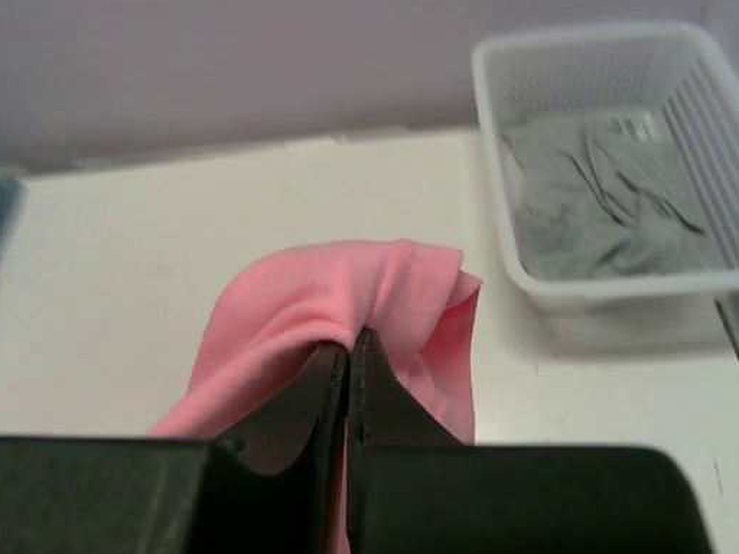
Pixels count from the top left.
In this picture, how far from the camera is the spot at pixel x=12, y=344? Roughly 62.7 centimetres.
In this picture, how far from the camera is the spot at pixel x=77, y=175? Roughly 75.6 centimetres.
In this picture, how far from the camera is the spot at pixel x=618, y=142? Roughly 66.5 centimetres.
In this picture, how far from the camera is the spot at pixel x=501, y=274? Roughly 59.9 centimetres.
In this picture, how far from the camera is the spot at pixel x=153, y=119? Roughly 74.0 centimetres.
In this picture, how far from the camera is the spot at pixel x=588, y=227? Roughly 59.1 centimetres.
